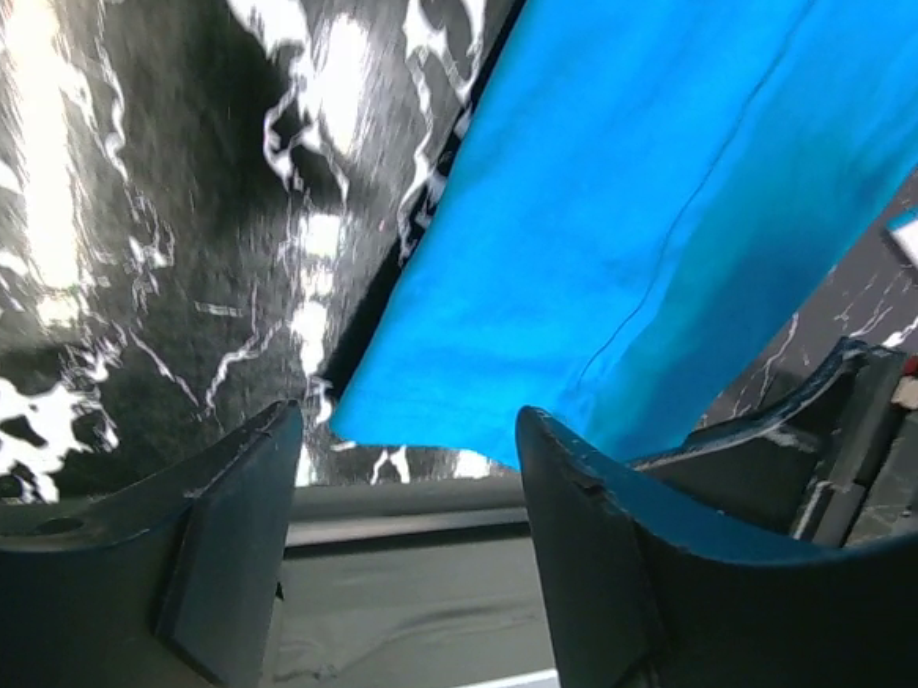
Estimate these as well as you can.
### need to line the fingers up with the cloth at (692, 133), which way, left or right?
Right

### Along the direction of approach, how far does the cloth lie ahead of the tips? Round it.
12 cm

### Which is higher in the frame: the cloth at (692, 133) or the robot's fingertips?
The cloth at (692, 133)

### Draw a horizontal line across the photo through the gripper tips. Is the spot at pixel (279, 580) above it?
No

